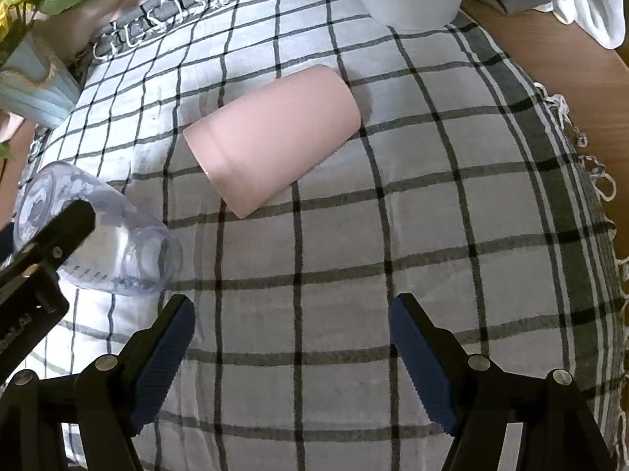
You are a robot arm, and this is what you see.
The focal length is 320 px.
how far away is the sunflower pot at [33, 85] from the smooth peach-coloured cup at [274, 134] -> Approximately 43.6 cm.
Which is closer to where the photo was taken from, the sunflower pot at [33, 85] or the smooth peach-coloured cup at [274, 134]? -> The smooth peach-coloured cup.
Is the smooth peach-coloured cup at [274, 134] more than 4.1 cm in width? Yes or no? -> Yes.
